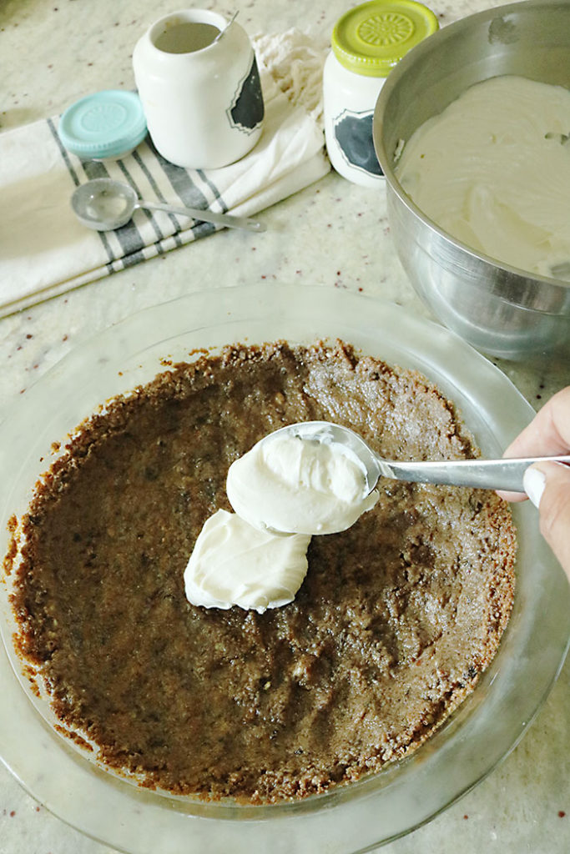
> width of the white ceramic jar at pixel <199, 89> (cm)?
about 6.9cm
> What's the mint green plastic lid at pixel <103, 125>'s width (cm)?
about 5.6cm
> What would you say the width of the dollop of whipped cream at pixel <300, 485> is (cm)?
about 4.7cm
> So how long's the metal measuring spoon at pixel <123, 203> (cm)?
about 11.9cm
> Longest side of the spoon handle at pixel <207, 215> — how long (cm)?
about 7.9cm
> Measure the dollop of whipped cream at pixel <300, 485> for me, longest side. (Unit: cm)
about 7.3cm
